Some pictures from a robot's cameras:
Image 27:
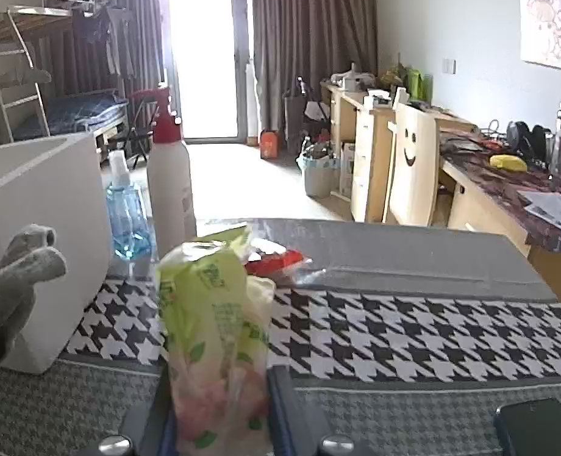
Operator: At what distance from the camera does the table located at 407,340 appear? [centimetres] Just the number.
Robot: 31.4
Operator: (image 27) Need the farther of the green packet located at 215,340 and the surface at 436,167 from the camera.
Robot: surface at 436,167
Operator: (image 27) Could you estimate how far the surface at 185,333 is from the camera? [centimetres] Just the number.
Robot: 10.0
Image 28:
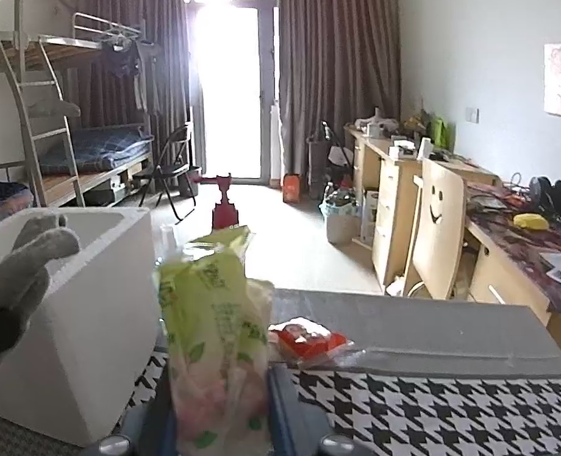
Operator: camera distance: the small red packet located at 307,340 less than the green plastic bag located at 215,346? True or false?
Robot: False
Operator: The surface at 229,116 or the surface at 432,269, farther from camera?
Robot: surface at 229,116
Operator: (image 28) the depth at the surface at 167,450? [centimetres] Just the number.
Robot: 7.3
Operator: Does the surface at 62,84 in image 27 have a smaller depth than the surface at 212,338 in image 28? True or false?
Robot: False
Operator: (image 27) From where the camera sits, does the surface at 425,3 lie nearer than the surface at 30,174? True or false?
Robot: False
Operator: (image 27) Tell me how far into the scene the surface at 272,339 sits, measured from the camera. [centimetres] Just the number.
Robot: 30.9
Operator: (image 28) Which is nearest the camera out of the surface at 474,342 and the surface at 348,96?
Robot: surface at 474,342
